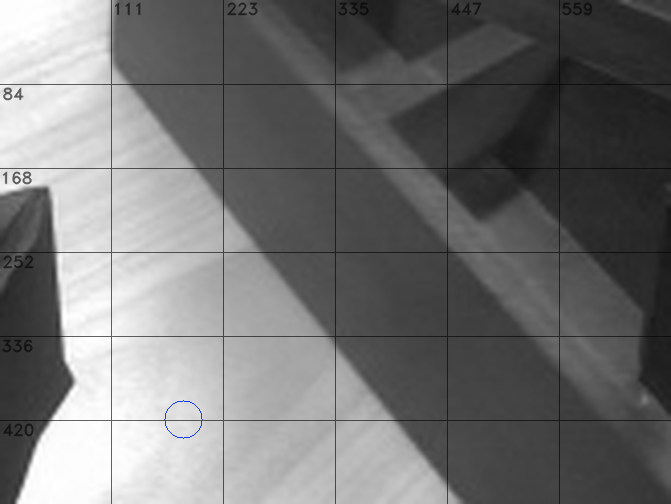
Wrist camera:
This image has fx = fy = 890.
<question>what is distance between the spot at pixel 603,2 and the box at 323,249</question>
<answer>82 mm</answer>
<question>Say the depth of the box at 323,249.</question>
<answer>174 mm</answer>
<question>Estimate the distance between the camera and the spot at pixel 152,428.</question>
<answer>163 mm</answer>
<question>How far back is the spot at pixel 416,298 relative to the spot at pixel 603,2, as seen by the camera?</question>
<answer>56 mm</answer>
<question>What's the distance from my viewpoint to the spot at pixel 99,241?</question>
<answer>178 mm</answer>
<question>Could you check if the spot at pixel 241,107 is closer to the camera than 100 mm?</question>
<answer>No</answer>
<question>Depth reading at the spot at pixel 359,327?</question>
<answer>173 mm</answer>
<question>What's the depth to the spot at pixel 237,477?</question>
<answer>162 mm</answer>
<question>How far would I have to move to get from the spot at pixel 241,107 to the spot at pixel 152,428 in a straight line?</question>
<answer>65 mm</answer>
